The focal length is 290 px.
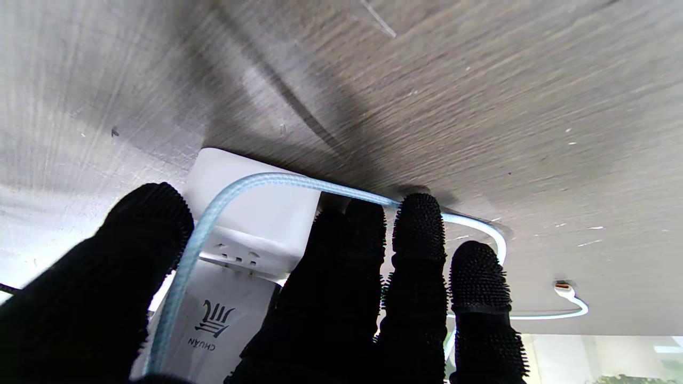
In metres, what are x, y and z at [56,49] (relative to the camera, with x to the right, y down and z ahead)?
(-0.074, -0.042, 0.077)

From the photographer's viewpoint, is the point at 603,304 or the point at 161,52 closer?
the point at 161,52

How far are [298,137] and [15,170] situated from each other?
0.546 ft

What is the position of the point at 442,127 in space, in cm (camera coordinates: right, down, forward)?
(3.2, -2.2, 8.6)

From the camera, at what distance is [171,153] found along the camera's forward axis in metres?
0.117

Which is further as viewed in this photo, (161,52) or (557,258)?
(557,258)

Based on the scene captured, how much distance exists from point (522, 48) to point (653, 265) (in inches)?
6.89

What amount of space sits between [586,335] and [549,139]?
459 mm

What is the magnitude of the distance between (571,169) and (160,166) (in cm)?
15.7

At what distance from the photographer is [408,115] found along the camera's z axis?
0.083 m

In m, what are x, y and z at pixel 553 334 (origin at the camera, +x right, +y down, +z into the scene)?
(0.317, 0.187, 0.416)

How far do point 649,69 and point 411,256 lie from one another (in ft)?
0.235

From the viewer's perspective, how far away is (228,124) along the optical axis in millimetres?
97

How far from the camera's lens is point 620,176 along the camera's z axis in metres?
0.095

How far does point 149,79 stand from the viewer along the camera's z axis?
83mm

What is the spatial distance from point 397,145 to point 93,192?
173 mm

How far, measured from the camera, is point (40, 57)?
0.080m

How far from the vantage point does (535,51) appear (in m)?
0.062

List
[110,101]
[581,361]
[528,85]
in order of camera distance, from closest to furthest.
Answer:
[528,85] → [110,101] → [581,361]

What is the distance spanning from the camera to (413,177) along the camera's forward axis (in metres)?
0.107

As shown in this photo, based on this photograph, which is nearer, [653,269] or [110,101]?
[110,101]

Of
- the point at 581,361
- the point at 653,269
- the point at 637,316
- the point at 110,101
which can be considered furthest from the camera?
the point at 581,361

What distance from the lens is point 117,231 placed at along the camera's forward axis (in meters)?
0.069
